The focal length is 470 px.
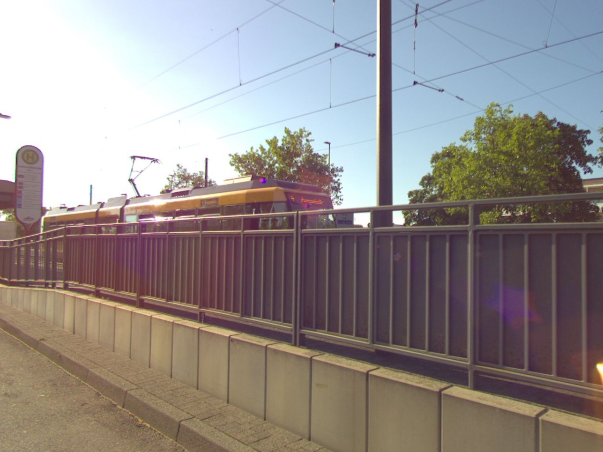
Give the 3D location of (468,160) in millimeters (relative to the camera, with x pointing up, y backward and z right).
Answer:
(4550, -32508, 12013)

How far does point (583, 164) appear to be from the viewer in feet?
111

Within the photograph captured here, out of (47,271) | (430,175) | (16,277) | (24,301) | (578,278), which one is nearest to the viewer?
(578,278)

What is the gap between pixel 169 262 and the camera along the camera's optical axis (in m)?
4.98

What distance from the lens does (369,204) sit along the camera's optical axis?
9.48ft

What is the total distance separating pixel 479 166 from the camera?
89.3 feet

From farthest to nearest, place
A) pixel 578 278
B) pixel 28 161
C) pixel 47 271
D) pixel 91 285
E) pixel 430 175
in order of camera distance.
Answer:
pixel 430 175 > pixel 28 161 > pixel 47 271 > pixel 91 285 > pixel 578 278

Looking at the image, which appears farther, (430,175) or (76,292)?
(430,175)

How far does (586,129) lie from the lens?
112ft

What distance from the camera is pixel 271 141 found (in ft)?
147

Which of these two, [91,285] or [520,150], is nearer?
[91,285]

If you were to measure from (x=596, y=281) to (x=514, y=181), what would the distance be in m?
27.6

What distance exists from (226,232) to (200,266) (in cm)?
46

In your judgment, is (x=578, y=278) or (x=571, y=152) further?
(x=571, y=152)

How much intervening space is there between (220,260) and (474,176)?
1179 inches

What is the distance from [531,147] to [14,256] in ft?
86.6

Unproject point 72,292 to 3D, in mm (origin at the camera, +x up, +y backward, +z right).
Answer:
(-948, -7252, -3312)

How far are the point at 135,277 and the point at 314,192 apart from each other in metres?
9.12

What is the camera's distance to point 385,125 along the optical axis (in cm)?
307

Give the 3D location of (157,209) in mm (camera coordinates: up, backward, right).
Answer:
(664, -20157, -5910)

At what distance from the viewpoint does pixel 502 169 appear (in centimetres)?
3140

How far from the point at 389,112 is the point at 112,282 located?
4.45 metres

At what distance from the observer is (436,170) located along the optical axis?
33.3 m
